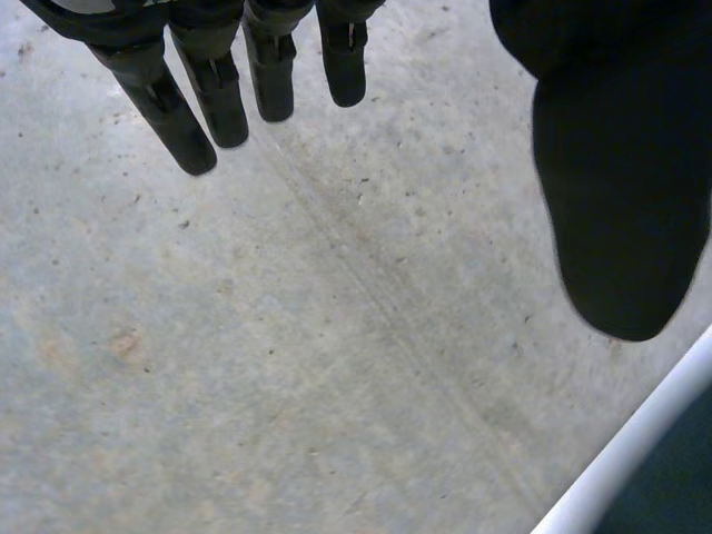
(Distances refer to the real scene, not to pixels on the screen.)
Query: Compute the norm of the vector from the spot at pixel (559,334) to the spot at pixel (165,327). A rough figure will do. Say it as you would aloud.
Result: Forty-six centimetres.
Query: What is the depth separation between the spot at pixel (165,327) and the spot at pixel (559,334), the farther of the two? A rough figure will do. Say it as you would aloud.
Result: Nine centimetres.
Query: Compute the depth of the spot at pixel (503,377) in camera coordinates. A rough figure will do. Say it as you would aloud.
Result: Fifty-one centimetres.
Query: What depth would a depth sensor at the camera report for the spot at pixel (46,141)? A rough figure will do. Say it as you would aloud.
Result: Forty-nine centimetres.
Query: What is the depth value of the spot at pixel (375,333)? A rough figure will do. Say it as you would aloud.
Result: Fifty centimetres.
